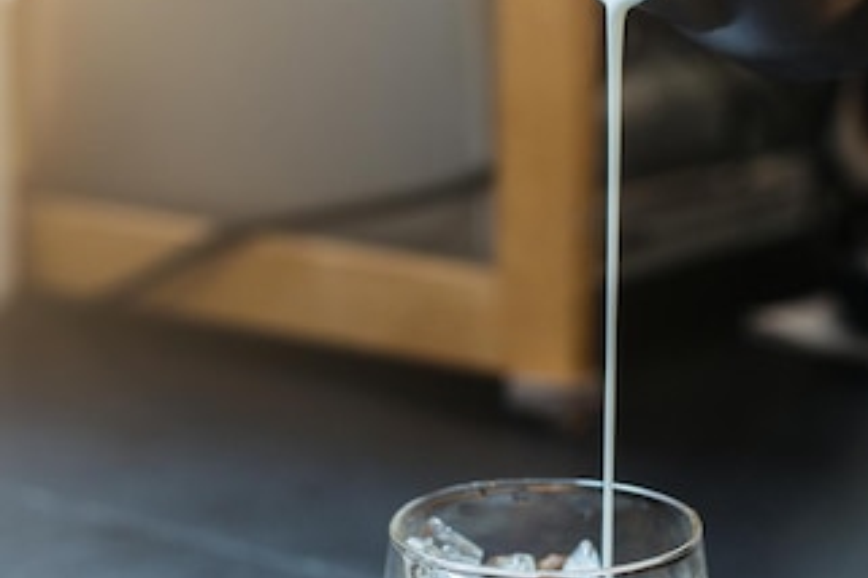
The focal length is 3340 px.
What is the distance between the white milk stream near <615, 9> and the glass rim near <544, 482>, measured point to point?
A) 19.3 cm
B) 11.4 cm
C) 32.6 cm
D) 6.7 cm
B)
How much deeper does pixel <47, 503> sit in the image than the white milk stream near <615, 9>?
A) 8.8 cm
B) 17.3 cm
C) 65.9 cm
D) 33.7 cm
D)
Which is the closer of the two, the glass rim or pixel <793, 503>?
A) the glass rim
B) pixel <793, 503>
A)
